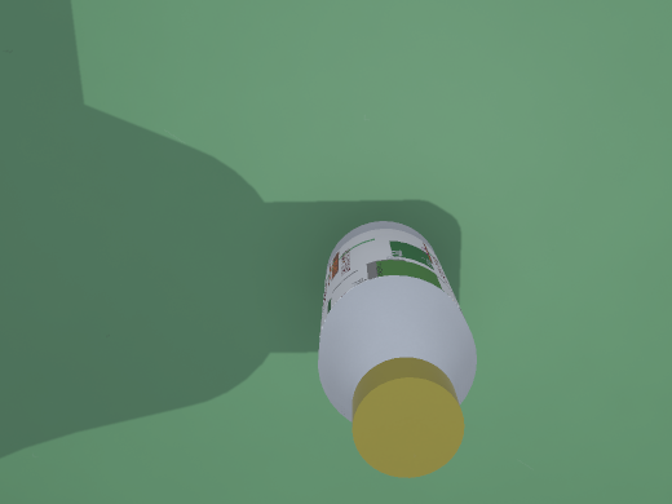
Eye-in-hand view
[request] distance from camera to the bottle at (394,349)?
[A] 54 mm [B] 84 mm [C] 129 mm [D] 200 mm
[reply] D
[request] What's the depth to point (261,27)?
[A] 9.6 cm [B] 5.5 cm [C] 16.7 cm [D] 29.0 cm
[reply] D
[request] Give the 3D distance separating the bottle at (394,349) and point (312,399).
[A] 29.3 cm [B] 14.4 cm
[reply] B
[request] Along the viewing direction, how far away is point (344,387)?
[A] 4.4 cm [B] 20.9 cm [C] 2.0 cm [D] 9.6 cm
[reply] B
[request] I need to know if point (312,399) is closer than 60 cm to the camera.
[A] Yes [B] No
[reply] A
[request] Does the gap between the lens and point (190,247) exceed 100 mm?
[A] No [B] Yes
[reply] B
